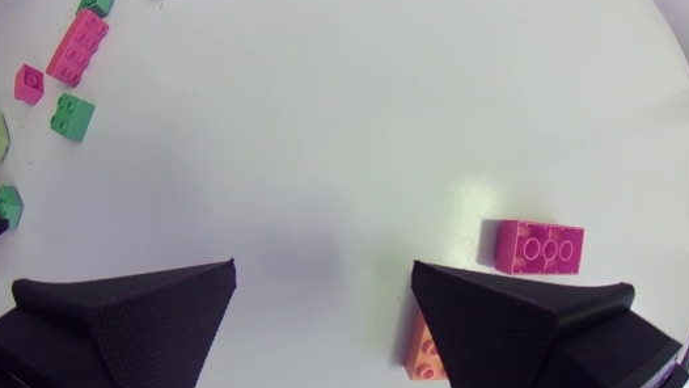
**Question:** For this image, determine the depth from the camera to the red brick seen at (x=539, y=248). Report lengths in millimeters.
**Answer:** 150 millimeters

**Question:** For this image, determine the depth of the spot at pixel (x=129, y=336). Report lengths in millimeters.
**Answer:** 43 millimeters

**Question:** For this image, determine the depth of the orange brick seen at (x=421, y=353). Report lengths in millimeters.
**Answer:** 146 millimeters

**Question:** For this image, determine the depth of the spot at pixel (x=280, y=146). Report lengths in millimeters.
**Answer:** 168 millimeters

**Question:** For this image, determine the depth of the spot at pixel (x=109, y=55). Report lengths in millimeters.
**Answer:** 167 millimeters

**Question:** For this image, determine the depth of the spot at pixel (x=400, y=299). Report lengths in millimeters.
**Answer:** 166 millimeters

